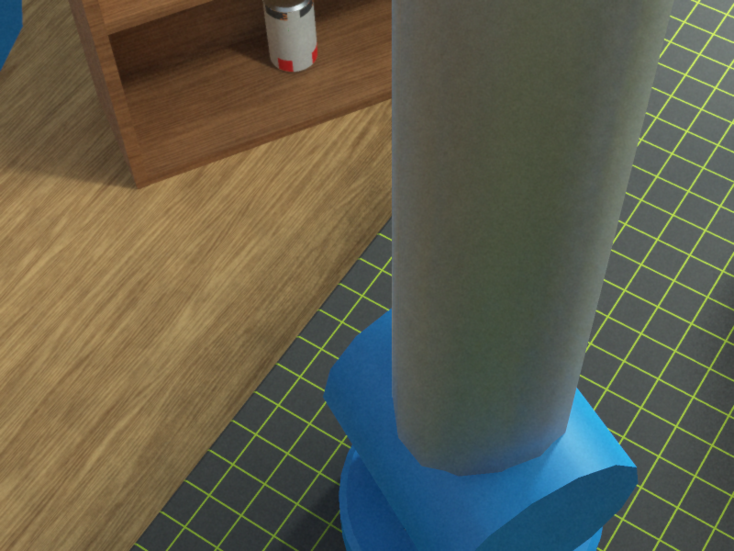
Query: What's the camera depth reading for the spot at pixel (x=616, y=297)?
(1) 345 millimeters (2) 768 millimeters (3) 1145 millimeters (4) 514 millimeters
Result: 2
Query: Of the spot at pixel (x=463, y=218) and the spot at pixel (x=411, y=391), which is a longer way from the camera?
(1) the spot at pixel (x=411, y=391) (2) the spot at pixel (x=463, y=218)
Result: 1
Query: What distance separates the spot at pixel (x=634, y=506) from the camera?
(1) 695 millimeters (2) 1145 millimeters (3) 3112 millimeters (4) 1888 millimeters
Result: 1
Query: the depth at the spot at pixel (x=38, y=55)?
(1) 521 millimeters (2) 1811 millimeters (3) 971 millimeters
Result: 2
